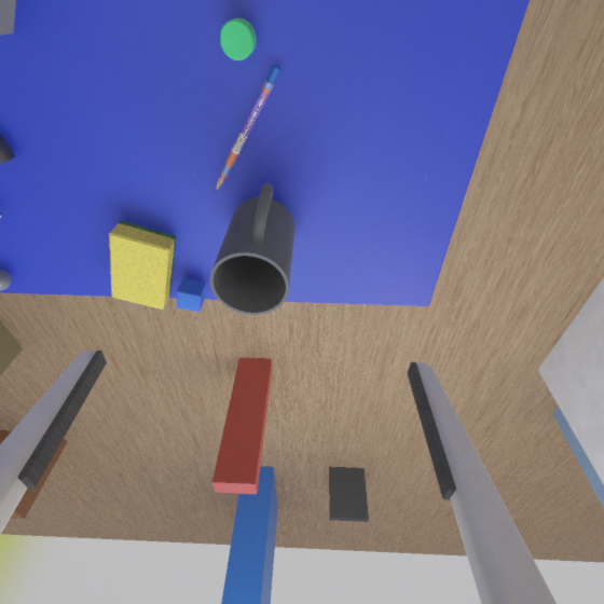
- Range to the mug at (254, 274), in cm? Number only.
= 38.9
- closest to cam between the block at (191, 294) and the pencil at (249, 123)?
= pencil
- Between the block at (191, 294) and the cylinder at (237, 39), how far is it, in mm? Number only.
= 267
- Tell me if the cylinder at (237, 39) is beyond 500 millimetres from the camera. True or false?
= false
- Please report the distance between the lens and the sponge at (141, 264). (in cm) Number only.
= 40.6
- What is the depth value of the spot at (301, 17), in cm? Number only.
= 27.8
